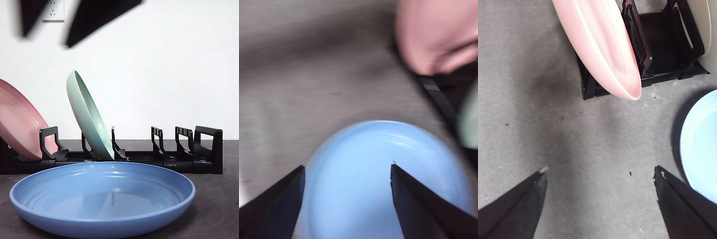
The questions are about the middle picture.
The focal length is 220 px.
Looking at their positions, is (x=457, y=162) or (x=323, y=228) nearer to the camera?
(x=323, y=228)

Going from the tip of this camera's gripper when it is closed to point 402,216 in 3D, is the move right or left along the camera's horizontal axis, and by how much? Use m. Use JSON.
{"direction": "right", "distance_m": 0.025}

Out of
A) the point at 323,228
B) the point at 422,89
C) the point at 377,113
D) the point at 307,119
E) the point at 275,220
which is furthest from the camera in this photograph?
the point at 422,89

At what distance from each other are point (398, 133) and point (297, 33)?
22.4 cm

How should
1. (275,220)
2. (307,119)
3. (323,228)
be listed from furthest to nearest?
(307,119) → (323,228) → (275,220)

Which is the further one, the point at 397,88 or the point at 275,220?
the point at 397,88

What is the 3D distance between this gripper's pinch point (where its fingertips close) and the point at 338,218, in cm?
17.3

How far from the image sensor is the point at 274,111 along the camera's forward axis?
30.3cm

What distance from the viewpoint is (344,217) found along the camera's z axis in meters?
0.271

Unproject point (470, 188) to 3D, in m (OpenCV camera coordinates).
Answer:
(0.152, 0.093, 0.315)

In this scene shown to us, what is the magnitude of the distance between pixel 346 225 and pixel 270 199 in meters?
0.209

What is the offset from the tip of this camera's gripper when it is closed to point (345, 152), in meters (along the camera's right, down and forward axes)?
(-0.012, 0.015, 0.177)

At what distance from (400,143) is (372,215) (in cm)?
10.3

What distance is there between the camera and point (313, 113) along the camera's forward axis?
0.312 m

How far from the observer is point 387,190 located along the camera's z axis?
0.957ft

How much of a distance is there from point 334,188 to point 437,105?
195mm

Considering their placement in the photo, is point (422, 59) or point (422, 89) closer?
point (422, 59)

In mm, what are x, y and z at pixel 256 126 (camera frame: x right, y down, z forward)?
(-134, 10, 291)

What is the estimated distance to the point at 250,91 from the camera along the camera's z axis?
1.007ft

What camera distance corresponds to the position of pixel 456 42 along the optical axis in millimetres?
296

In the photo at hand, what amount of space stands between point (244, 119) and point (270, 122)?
0.108 ft

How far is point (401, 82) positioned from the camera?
13.96 inches

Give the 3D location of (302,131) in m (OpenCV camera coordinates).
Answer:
(-0.076, 0.016, 0.300)

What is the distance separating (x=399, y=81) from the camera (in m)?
0.354

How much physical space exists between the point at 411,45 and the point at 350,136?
148 millimetres

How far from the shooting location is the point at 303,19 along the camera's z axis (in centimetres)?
36.6

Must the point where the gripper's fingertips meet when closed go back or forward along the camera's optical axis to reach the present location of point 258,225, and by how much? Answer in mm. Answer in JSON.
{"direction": "back", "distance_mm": 53}
